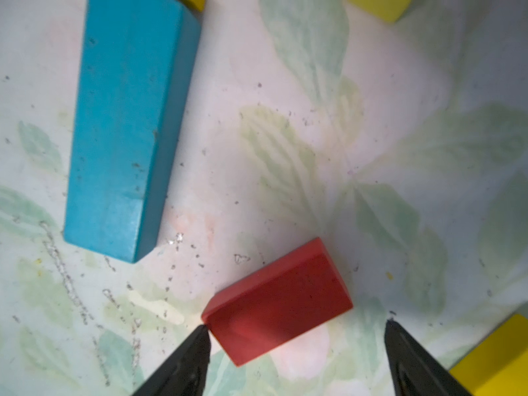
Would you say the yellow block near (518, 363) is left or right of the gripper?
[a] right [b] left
[a]
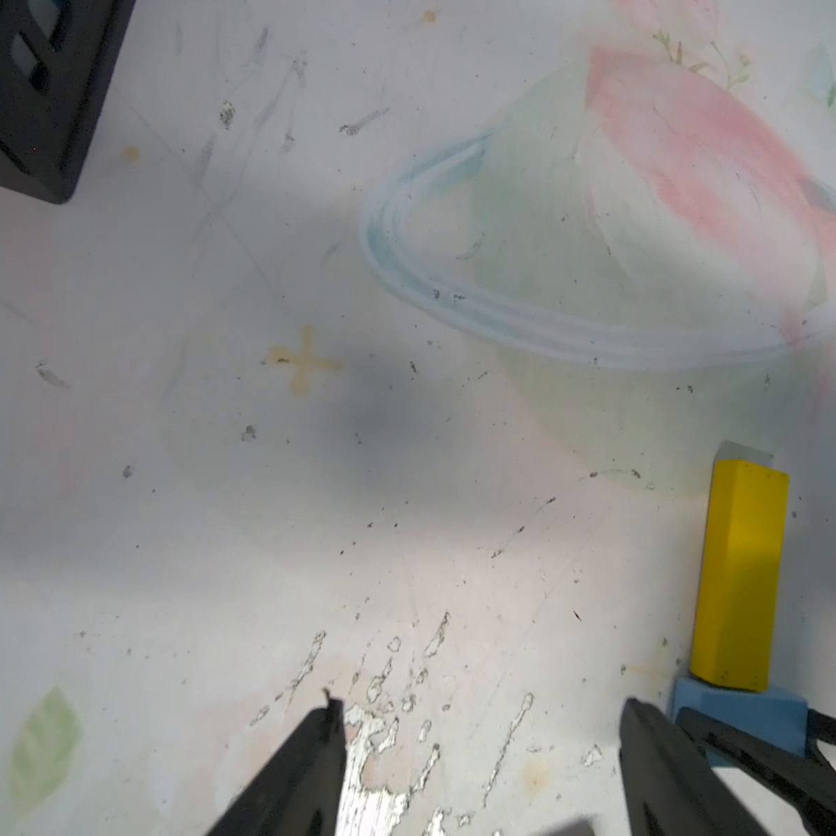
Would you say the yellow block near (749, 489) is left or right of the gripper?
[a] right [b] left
[a]
